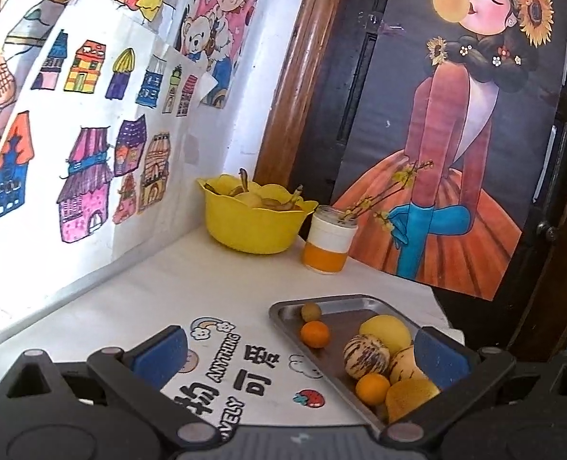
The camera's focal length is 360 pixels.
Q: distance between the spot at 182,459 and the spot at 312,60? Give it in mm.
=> 729 mm.
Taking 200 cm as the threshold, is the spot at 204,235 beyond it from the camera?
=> No.
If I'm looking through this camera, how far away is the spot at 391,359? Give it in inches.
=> 13.5 in.
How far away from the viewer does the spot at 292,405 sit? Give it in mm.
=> 287 mm.
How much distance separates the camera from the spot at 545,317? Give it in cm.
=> 82.7 cm.
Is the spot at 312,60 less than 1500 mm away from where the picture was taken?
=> Yes.
